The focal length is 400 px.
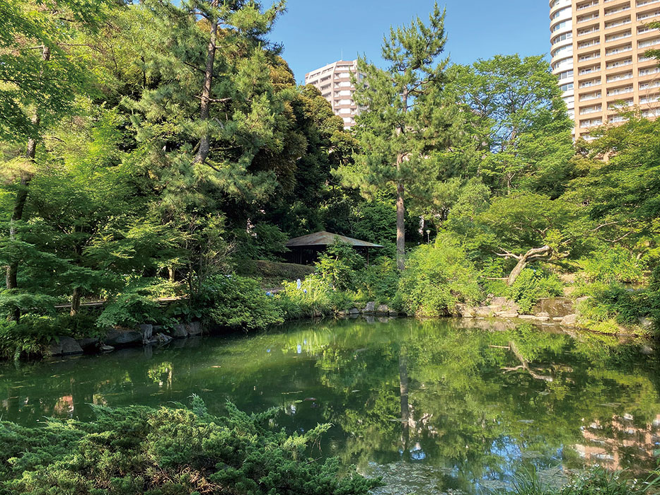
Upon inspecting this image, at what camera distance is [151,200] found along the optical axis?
31.2ft

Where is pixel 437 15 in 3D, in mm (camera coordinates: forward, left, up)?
(14580, -3930, 8475)

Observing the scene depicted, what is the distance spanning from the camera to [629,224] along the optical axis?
9420 mm

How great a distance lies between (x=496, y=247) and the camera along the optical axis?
44.7ft

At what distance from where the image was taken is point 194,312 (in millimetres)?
9698

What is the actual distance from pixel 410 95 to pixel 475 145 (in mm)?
3779

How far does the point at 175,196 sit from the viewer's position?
9.70m

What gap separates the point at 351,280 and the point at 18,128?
10.8 m

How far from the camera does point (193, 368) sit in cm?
615

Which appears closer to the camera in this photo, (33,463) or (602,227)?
(33,463)

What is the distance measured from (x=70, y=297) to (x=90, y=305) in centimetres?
75

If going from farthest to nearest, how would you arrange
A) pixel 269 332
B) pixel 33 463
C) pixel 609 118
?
pixel 609 118 → pixel 269 332 → pixel 33 463

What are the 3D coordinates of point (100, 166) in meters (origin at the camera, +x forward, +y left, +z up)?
(7.78, 4.51, 1.59)

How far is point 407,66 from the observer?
1514 centimetres

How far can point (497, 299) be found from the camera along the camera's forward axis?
1241 centimetres

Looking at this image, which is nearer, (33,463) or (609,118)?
(33,463)

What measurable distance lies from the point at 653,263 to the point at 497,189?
9.58 meters

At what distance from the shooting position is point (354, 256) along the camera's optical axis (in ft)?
47.5

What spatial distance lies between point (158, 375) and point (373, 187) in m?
10.3

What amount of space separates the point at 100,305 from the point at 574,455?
8663 mm

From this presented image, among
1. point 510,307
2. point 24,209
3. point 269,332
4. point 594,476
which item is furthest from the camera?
point 510,307

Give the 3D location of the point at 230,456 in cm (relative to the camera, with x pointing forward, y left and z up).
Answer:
(194, 48, -102)

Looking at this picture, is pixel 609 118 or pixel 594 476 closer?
pixel 594 476
